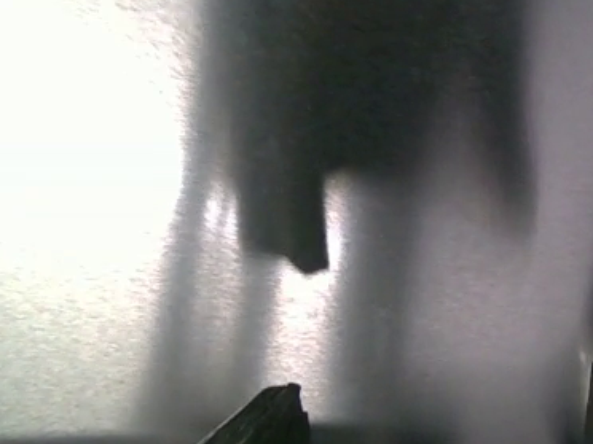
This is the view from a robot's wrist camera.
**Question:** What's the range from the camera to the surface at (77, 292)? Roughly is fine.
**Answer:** About 125 mm.

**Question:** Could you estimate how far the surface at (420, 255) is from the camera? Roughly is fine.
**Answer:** About 116 mm.

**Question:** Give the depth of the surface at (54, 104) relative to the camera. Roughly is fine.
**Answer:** About 109 mm.

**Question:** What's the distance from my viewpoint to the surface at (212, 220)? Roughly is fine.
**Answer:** About 116 mm.

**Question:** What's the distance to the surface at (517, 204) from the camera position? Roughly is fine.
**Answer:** About 110 mm.

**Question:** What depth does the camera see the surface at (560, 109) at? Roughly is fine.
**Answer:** About 102 mm.

